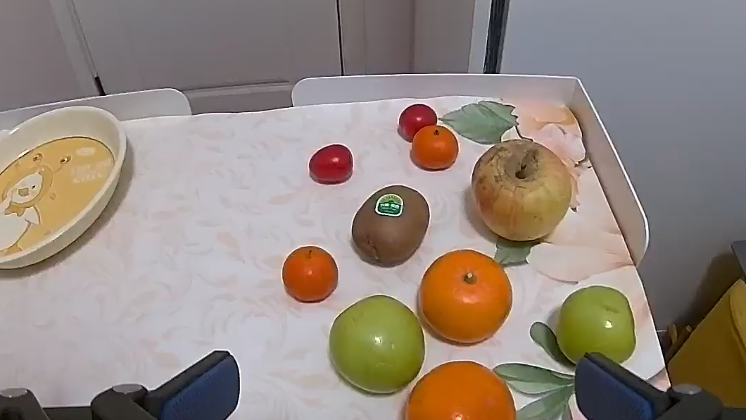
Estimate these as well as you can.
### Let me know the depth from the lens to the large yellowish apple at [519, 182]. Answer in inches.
~14.0 inches.

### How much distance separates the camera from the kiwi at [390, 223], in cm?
~35.5 centimeters.

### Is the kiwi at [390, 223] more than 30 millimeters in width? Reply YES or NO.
YES.

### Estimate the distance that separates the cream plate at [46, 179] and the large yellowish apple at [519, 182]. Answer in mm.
~432 millimeters.

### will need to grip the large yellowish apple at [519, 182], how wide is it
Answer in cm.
~7.0 centimeters.

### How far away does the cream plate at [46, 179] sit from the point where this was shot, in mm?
~423 millimeters.

